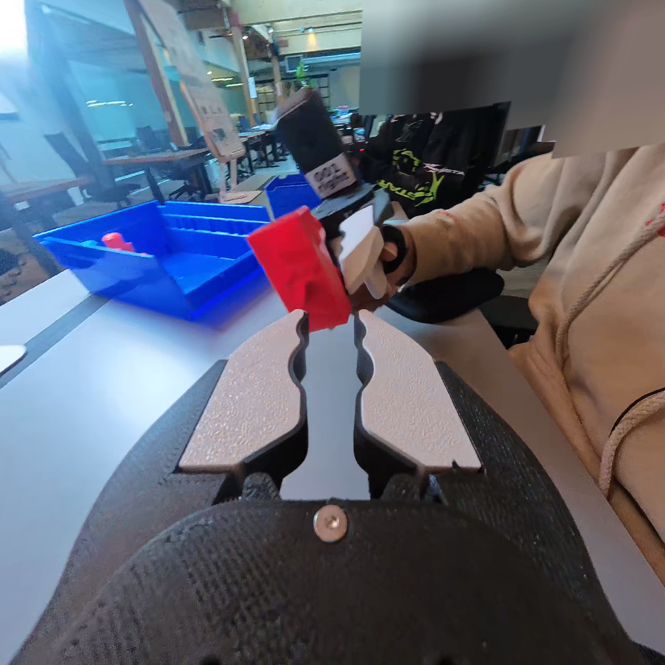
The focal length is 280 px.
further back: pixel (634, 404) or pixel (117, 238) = pixel (117, 238)
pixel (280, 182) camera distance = 0.917 m
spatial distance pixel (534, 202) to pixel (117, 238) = 0.626 m
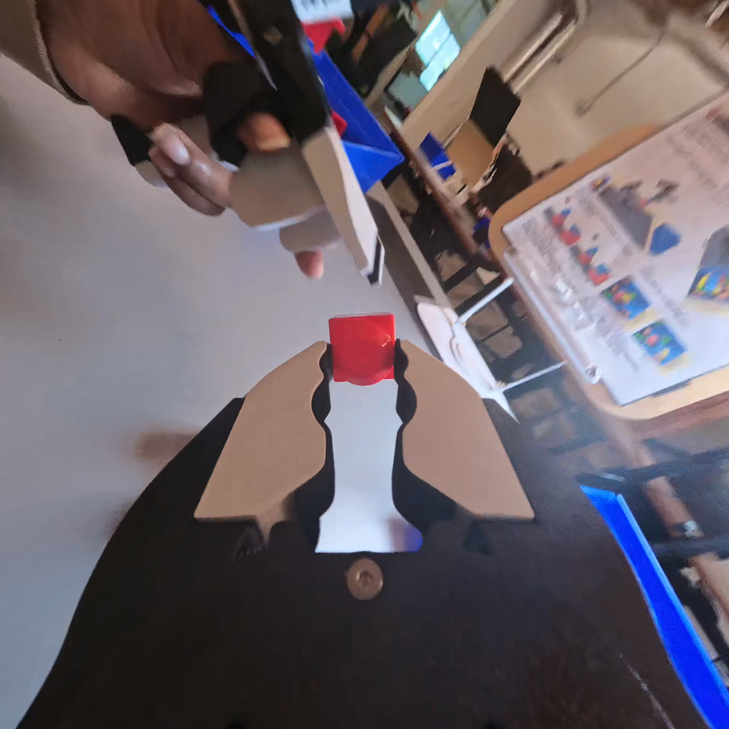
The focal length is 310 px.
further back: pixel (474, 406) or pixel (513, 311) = pixel (513, 311)
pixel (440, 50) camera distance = 4.527 m
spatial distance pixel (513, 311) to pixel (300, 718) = 1.821 m
